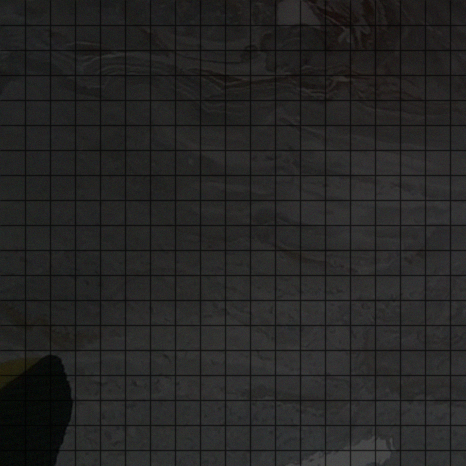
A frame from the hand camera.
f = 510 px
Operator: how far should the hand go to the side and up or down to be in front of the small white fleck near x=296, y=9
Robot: Roughly 0 inches to the left and 2 inches up.
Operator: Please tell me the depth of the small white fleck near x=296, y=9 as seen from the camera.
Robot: Close to 9 inches.
